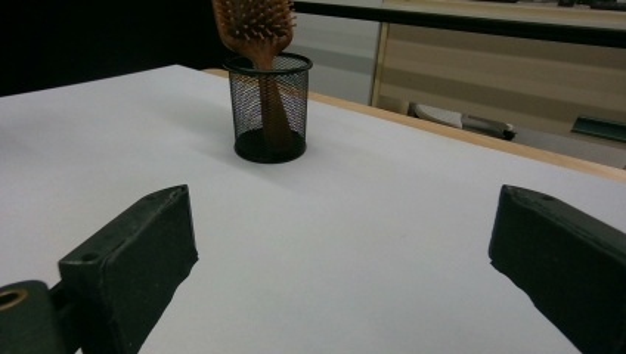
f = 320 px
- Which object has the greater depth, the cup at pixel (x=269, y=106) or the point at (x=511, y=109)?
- the point at (x=511, y=109)
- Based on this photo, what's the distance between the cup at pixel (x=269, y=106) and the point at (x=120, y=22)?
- 0.938 m
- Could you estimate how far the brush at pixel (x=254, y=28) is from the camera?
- 0.327 m
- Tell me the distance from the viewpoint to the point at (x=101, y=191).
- 0.287 m
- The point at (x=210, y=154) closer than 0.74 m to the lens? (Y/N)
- Y
